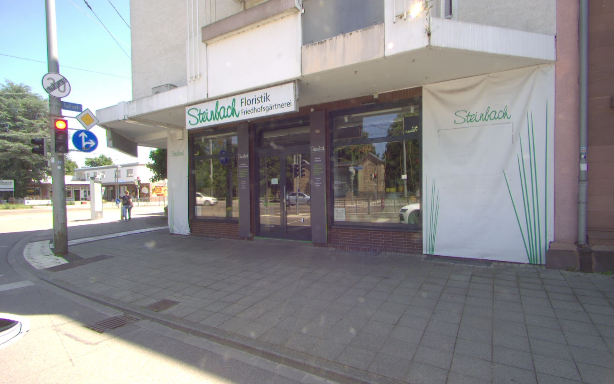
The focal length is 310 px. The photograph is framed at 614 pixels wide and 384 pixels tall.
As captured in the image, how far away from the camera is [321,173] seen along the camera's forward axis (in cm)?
731

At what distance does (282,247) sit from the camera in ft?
25.2

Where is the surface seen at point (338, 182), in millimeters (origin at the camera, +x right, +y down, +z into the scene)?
(785, -362, 7865)

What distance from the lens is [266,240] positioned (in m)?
8.29

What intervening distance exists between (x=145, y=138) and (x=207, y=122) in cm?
533

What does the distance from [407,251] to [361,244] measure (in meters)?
1.04

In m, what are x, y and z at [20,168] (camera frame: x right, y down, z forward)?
(-44.01, -4.37, 48.12)

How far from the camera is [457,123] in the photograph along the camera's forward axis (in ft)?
19.5

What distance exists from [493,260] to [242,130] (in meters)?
6.52

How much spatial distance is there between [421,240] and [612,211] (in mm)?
2919

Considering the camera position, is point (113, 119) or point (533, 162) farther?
point (113, 119)

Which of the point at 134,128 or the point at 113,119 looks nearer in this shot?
the point at 113,119

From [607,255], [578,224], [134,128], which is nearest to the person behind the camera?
[607,255]

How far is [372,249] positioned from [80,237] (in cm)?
1000

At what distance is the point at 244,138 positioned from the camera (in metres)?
8.47

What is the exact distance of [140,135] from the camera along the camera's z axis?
36.0ft

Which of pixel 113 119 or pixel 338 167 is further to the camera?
pixel 113 119

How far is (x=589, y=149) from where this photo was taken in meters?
4.92

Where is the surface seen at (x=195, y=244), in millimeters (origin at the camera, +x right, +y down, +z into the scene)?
(-2979, 1195, 8376)

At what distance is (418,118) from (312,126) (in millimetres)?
2366

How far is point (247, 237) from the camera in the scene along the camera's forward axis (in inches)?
337

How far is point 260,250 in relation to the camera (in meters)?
7.34

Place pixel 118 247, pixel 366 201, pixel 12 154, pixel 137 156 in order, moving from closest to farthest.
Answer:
pixel 366 201 < pixel 118 247 < pixel 137 156 < pixel 12 154
